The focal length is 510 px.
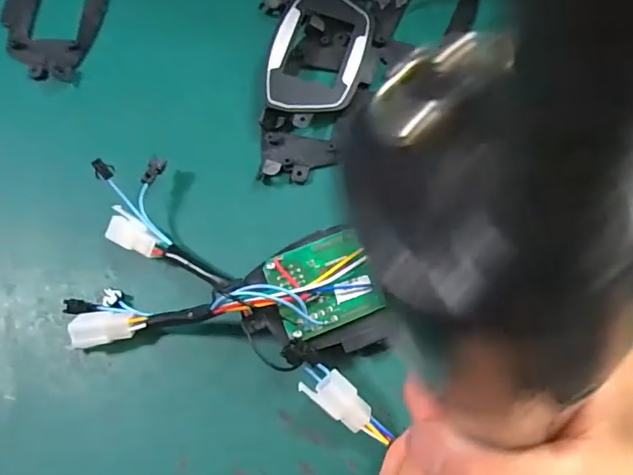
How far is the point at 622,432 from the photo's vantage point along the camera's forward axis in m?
0.109

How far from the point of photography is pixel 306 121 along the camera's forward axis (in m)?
0.335

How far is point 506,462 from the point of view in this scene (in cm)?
11.1

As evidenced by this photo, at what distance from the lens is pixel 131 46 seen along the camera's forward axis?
0.392m

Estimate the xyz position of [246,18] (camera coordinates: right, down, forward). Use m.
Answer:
(-0.046, -0.158, 0.392)

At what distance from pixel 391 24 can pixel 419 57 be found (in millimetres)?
38

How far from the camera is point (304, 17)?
36.1cm

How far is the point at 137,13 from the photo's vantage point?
1.322ft

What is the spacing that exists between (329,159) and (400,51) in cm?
9.5

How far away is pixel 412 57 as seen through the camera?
1.152ft

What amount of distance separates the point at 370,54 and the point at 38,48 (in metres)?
0.229

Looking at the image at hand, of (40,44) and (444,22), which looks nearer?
(444,22)

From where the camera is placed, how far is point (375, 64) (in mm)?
349

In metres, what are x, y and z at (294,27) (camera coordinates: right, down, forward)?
(-0.011, -0.139, 0.353)

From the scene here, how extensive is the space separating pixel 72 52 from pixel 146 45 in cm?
4.7

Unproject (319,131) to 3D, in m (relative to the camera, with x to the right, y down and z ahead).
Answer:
(0.005, -0.069, 0.341)

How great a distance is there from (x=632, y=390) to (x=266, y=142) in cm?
27.0

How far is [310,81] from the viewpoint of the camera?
0.344 meters

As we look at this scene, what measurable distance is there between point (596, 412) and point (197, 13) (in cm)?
38.4
